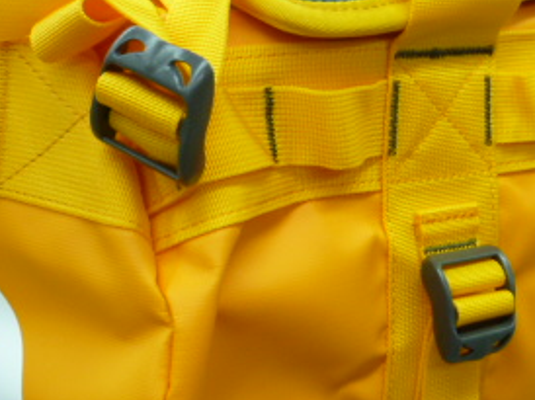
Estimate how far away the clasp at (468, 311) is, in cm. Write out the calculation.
Opposite edges: (468, 247), (468, 362)
True size ≈ 6.2 cm
Apparent size = 362 − 247 = 115 px
Focal length ≈ 900 px
Distance = focal length × true size / apparent size = 900 × 6.2 / 115 = 48.5 cm
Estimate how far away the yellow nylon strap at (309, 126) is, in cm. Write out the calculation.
Opposite edges: (233, 104), (387, 97)
True size ≈ 7.4 cm
Apparent size = √((387 − 233)² + (104 − 97)²) = 154 px
Distance = focal length × true size / apparent size = 900 × 7.4 / 154 = 43.2 cm
